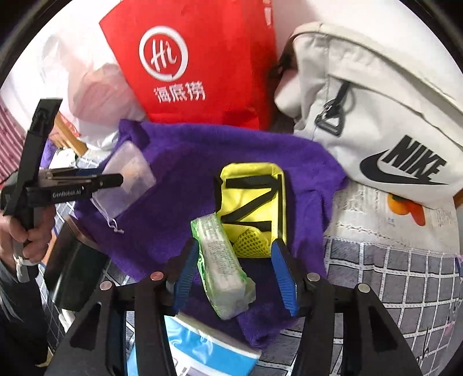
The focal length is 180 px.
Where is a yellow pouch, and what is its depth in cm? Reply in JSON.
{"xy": [251, 213], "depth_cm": 17.6}
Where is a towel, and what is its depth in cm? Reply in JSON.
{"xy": [185, 156], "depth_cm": 25.9}
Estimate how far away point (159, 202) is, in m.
0.222
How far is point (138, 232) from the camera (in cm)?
20.4
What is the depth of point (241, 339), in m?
0.094
